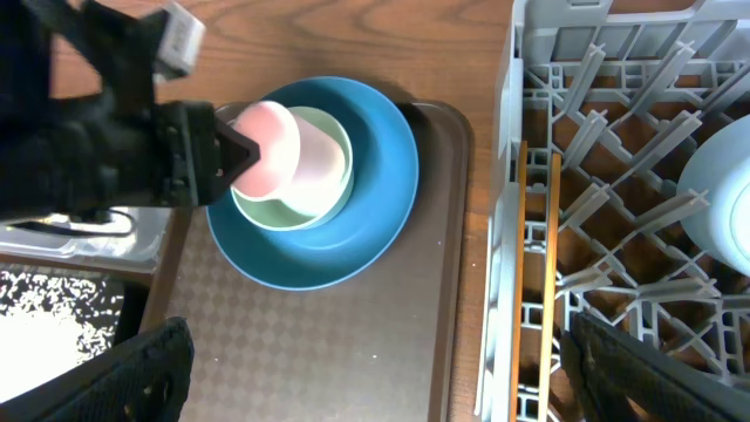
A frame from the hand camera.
left or right for the brown tray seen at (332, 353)
A) left
B) right
Answer: A
Distance the end effector must still advance to draw level with the brown tray?
A) 0.356 m
B) 0.182 m
Answer: B
From the wrist camera's point of view, how high or low is the brown tray relative to the gripper's aim?
A) 0.186 m down
B) 0.186 m up
Answer: A
